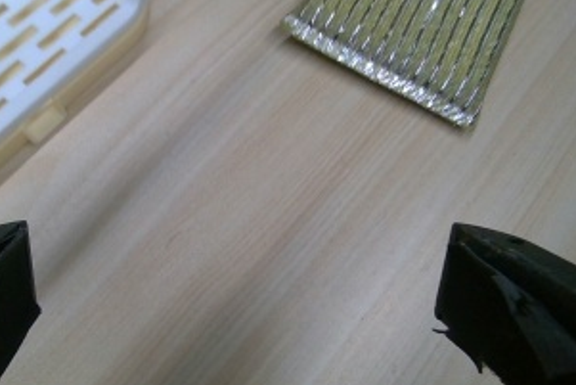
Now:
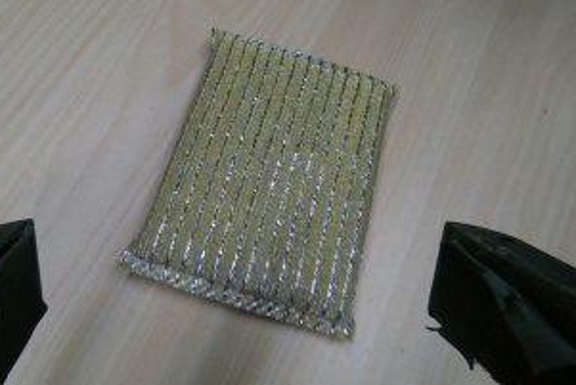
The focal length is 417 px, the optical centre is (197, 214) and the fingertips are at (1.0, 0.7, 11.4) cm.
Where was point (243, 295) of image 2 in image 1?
[384, 70]
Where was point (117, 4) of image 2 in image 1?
out of view
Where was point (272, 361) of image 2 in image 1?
[389, 141]
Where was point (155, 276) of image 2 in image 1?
[310, 40]
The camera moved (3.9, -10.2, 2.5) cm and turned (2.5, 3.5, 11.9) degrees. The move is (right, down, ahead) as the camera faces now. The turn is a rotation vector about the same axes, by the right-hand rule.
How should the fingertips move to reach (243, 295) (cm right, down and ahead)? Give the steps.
Same point in image 1: (384, 70)
Lens distortion: small
Corrected for the turn = (384, 70) rotated by (-2.5, -3.5, -11.9) degrees = (322, 62)
Shift in y = 62 - 295 = -233 px
Pixels from centre = 62 - 214 = -152 px
Depth = (focal length × move down - pixels from centre × move ahead) / shift = (417 × (-10.2) - (-152) × 2.5) / (-233) = (-4253.4 - (-380)) / (-233) = -3873.4 / (-233) = 16.6 cm
Right of the camera = (x - centre x) × depth / focal length = (243 - 197) × 16.6 / 417 = 1.8 cm
Down from the camera = (y - centre y) × depth / focal length = (295 - 214) × 16.6 / 417 = 3.2 cm
From the fingertips = (right, down, depth) - fingertips = (1.8, 3.2, 16.6) - (1.0, 0.7, 11.4) = (0.8, 2.5, 5.2) cm
If I closed now, would that point be between the fingertips? no
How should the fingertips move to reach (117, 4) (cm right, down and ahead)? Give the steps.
Same point in image 1: out of view, so can't triangulate
Depth ≈ 22.8 cm
Right of the camera = (x - centre x) × depth / focal length = (117 - 197) × 22.8 / 417 = -4.4 cm
Down from the camera = (y - centre y) × depth / focal length = (4 - 214) × 22.8 / 417 = -11.5 cm
From the fingertips = (right, down, depth) - fingertips = (-4.4, -11.5, 22.8) - (1.0, 0.7, 11.4) = (-5.4, -12.2, 11.4) cm
If I closed now, would that point be between the fingertips? no
